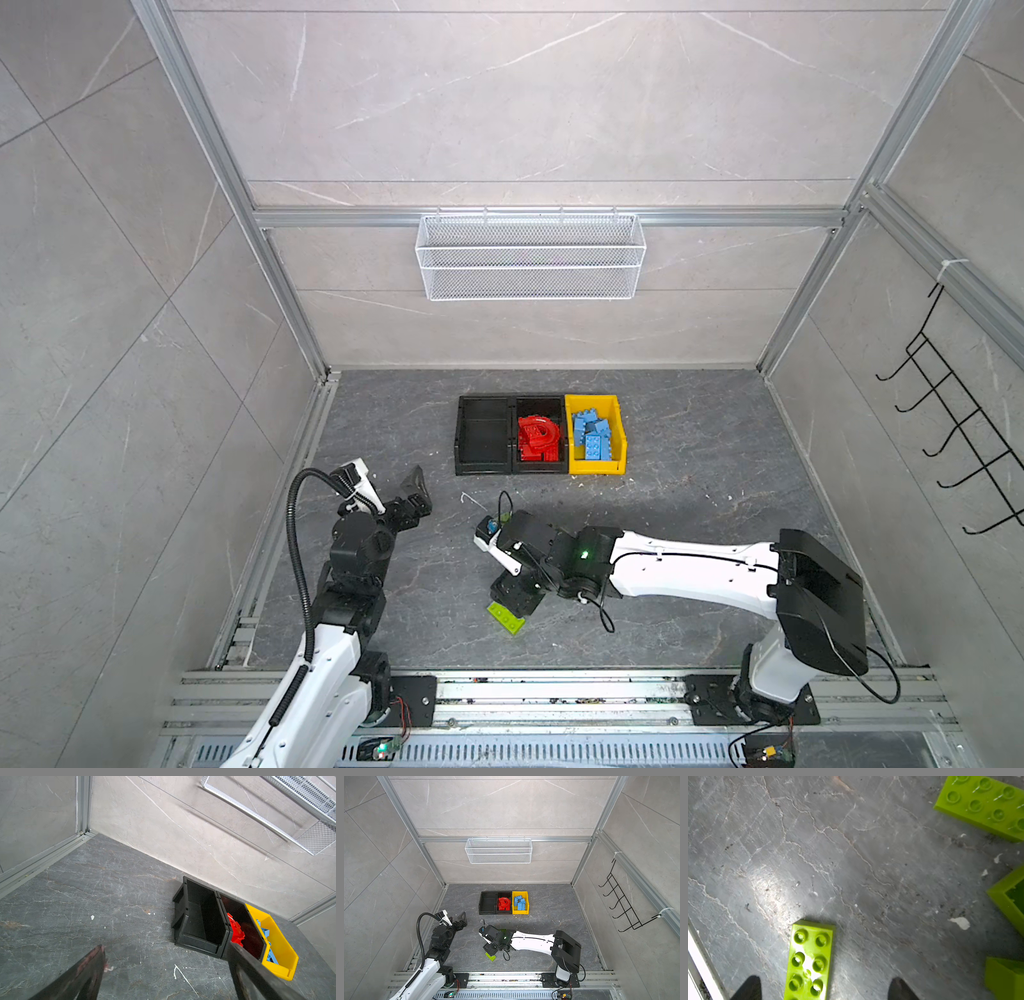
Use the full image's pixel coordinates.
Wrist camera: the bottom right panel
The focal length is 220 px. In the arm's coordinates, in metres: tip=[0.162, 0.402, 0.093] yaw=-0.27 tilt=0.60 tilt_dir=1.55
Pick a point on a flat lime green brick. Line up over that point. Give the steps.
Flat lime green brick: at (807, 971)
Spot straight below the gripper: (840, 942)
Error right in the picture ≈ -0.023 m
Error up in the picture ≈ -0.016 m
Picture right, in the arm's axes = (cos(yaw), sin(yaw)) = (cos(-0.27), sin(-0.27)) = (0.964, -0.267)
Picture up, in the arm's axes = (-sin(yaw), cos(yaw)) = (0.267, 0.964)
Move = error right * picture right + error up * picture up = -0.023 * (0.964, -0.267) + (-0.016) * (0.267, 0.964) = (-0.026, -0.009) m
Target = tip + move = (0.162, 0.402) + (-0.026, -0.009) = (0.136, 0.393) m
Length of the move = sqrt((-0.026)^2 + (-0.009)^2) = 0.028 m
Lined up before moving (within 0.02 m)? 0.028 >= 0.02, so no
